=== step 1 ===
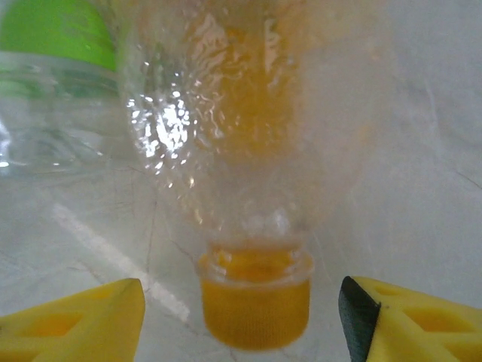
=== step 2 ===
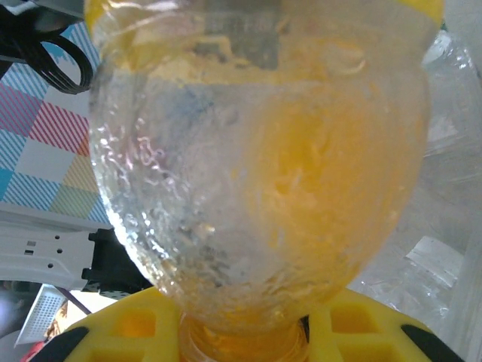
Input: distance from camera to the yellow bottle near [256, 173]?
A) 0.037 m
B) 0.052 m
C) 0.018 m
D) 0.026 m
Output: B
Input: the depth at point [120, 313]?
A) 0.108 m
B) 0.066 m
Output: B
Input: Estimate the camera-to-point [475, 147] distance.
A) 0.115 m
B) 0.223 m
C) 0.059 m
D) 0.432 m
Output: B
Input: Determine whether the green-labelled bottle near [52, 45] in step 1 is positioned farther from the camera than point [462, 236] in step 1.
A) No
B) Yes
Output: A
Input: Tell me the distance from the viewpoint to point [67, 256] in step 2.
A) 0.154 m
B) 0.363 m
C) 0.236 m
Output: B
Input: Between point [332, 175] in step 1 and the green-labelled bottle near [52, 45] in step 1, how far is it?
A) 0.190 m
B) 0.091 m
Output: B
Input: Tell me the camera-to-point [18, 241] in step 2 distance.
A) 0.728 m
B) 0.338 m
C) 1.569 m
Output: B
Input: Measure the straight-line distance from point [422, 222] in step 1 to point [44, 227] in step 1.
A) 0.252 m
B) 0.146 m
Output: B
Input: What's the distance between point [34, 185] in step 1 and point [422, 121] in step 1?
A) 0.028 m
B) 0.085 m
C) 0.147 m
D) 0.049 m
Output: C
